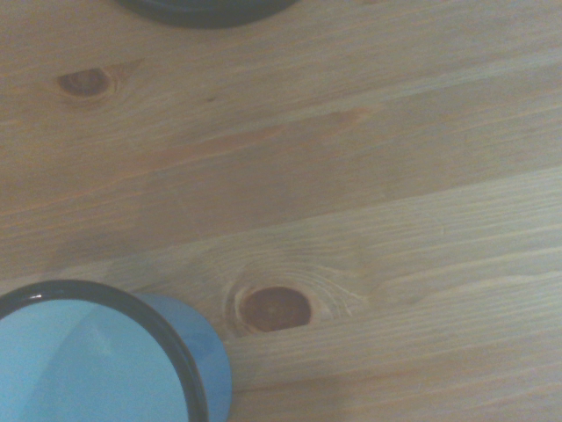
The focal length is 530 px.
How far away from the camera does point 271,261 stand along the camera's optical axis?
0.240 meters

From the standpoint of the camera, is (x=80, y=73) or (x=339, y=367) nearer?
(x=339, y=367)

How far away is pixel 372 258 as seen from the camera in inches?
9.32

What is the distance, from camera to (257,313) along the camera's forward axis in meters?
0.238

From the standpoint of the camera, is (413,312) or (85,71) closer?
(413,312)

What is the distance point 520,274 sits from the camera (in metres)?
0.231

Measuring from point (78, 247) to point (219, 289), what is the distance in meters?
0.069

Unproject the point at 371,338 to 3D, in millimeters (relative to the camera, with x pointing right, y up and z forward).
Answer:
(40, -53, 232)

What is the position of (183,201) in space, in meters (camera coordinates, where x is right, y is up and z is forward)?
(-0.044, 0.007, 0.247)

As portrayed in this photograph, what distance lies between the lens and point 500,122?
0.787 feet

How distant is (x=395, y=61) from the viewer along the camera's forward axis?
9.74 inches

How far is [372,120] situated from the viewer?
24.5 centimetres

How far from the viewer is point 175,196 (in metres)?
0.248

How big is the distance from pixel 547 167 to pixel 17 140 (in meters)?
0.245

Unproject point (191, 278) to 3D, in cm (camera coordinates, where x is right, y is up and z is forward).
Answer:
(-4.0, -2.8, 24.2)

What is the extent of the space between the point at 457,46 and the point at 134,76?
152 mm

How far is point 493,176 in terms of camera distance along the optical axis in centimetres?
23.7

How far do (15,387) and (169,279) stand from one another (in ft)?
0.243

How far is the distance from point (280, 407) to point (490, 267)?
0.109 m

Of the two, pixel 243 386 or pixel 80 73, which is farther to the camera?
pixel 80 73

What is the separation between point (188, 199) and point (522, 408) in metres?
0.171
